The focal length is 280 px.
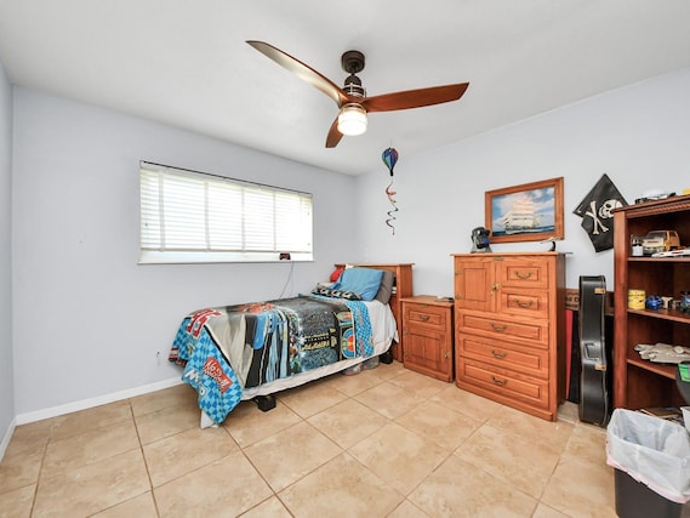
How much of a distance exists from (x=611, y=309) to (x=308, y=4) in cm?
293

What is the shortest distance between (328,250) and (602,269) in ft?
10.1

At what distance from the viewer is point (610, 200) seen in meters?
2.14

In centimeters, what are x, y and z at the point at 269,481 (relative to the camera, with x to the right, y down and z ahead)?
(-41, 125, 158)

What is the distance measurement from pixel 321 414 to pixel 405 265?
190 cm

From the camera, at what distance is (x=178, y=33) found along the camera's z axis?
170 centimetres

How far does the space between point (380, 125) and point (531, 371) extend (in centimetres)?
258

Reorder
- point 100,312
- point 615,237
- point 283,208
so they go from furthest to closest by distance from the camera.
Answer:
1. point 283,208
2. point 100,312
3. point 615,237

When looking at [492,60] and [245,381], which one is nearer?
[492,60]

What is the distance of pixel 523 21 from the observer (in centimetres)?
152

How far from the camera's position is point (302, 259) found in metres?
3.91

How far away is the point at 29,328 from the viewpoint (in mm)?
2296

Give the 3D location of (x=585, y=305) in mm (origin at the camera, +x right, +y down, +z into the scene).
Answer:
(1852, 354, 2026)

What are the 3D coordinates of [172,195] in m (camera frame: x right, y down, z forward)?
(-1.75, -0.65, 2.93)

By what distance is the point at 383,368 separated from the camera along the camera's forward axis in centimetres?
315

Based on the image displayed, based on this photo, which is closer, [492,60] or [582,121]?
[492,60]

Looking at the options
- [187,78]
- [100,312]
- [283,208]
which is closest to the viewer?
[187,78]

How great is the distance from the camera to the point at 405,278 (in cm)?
342

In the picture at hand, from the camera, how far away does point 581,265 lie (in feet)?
7.56

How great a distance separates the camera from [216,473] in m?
1.66

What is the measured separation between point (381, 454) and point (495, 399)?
1.22m

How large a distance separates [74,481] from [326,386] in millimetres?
1745

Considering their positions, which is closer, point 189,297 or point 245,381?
point 245,381
